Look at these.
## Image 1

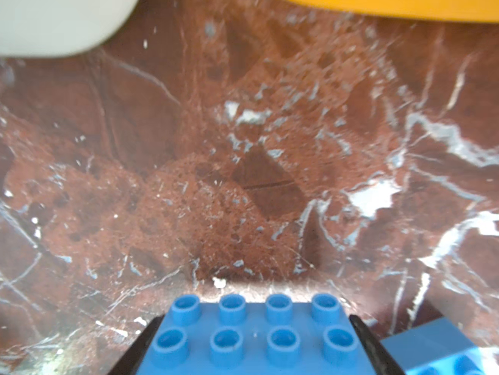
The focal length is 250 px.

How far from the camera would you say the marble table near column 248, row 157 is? Approximately 4.4 in.
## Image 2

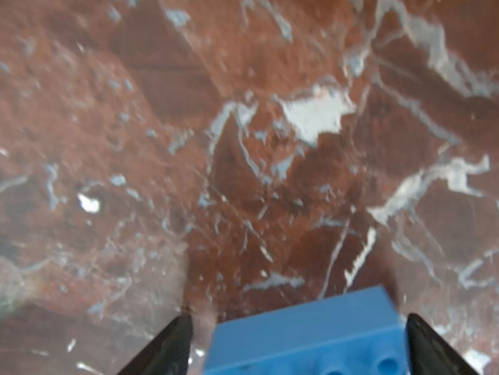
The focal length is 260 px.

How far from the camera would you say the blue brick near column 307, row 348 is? Estimated at 3.1 in.
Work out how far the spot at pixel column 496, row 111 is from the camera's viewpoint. About 2.7 in.
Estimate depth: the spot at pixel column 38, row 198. 3.8 in, roughly.
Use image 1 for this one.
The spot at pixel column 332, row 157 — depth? It's roughly 4.3 in from the lens.
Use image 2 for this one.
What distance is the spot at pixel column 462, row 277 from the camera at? Roughly 3.4 in from the viewpoint.
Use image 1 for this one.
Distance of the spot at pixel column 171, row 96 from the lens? 4.3 in or so.
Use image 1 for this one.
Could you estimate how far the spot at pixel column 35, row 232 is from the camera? 4.7 in or so.
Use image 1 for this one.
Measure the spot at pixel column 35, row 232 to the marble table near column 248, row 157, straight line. roughly 4.0 in
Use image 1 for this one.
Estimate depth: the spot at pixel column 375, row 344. Somewhere near 2.9 in.
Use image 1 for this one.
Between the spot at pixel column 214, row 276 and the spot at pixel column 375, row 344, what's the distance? Close to 2.7 in.
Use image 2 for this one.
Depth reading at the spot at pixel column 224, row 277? 3.8 in from the camera.
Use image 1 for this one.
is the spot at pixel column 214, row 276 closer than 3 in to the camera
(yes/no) no
